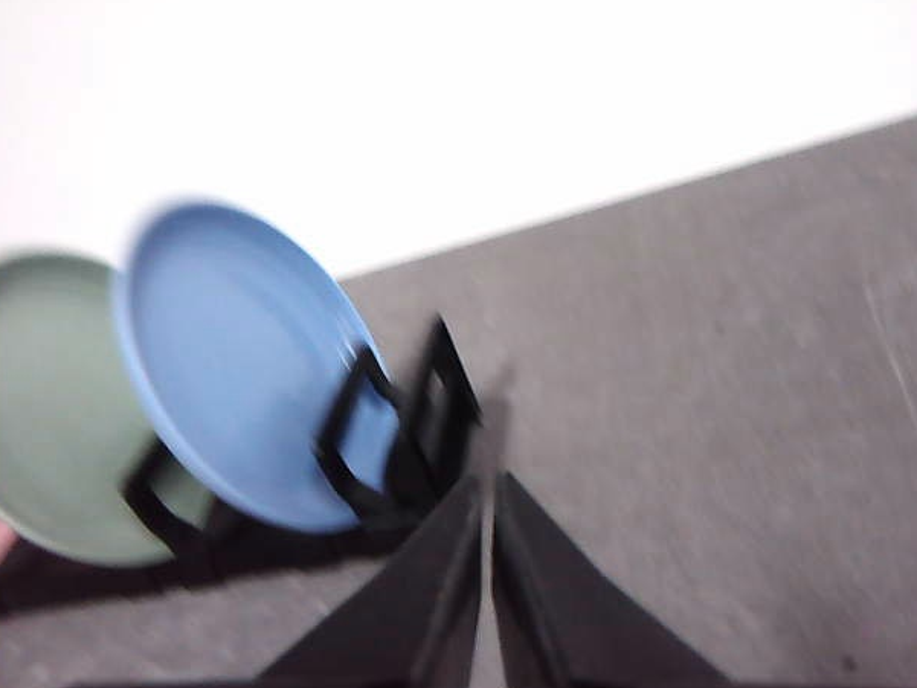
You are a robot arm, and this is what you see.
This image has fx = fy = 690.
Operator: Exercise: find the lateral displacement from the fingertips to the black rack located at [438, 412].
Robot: Just about 27 millimeters to the left.
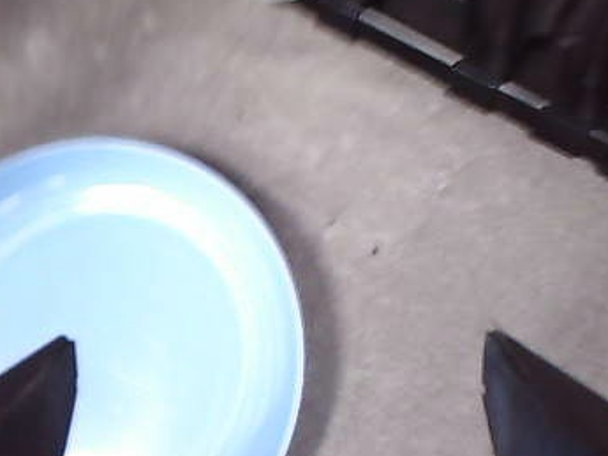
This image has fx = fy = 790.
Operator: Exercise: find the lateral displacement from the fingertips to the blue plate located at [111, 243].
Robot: Just about 78 millimeters to the left.
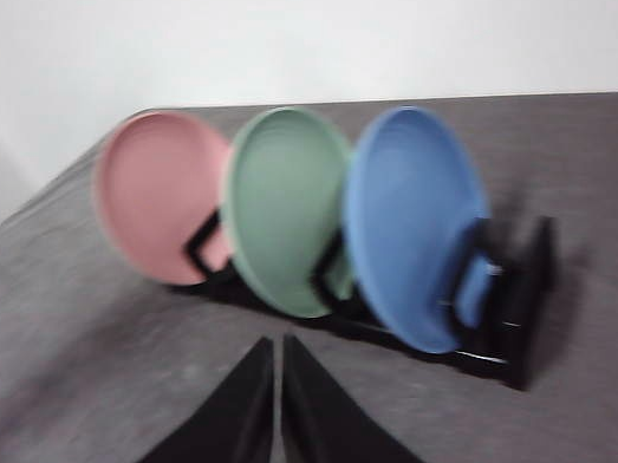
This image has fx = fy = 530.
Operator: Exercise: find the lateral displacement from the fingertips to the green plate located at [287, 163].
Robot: Just about 12 millimeters to the right.
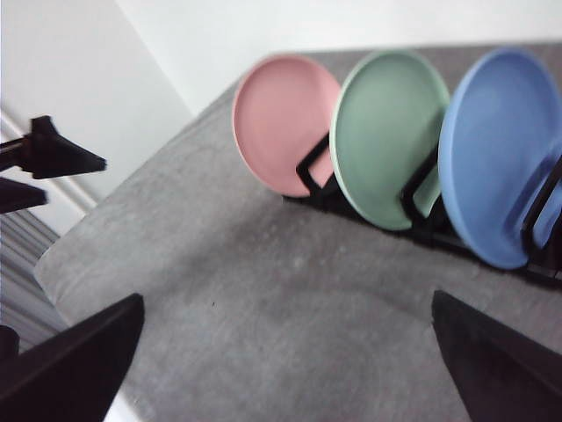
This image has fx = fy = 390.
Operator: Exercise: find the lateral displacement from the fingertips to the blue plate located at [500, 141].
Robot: Just about 205 millimeters to the right.
